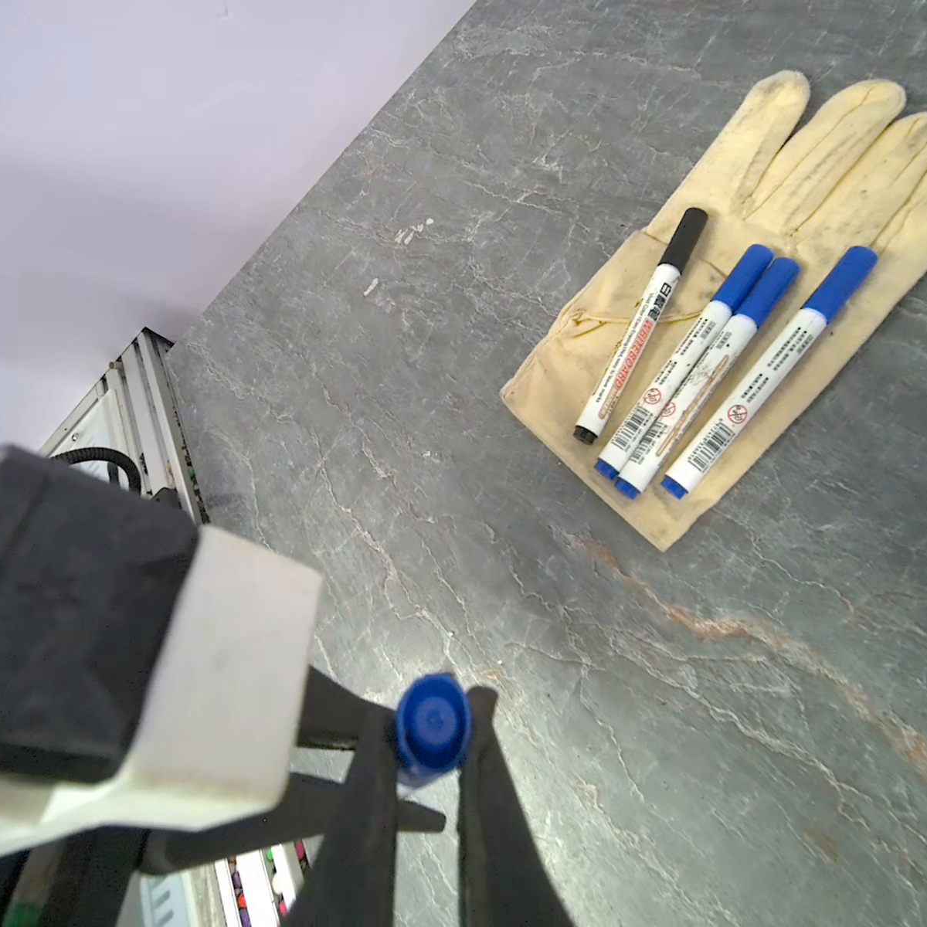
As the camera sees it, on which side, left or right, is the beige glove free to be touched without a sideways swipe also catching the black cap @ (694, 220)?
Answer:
right
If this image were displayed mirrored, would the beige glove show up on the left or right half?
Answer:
left
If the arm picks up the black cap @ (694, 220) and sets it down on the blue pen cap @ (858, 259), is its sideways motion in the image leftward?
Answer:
no
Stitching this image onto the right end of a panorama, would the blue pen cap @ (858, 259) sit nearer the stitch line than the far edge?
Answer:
no
